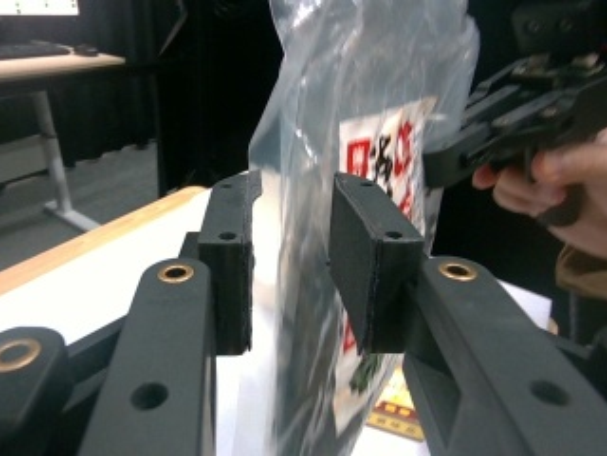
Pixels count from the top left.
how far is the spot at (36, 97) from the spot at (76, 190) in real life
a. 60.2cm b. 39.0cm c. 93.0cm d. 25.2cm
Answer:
a. 60.2cm
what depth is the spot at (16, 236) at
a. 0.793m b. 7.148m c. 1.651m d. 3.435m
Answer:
c. 1.651m
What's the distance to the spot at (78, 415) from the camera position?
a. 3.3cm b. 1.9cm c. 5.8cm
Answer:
c. 5.8cm
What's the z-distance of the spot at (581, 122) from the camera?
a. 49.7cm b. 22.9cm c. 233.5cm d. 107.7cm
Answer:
b. 22.9cm
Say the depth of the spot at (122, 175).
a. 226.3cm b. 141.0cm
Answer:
a. 226.3cm
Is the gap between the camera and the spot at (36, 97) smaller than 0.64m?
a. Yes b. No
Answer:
b. No
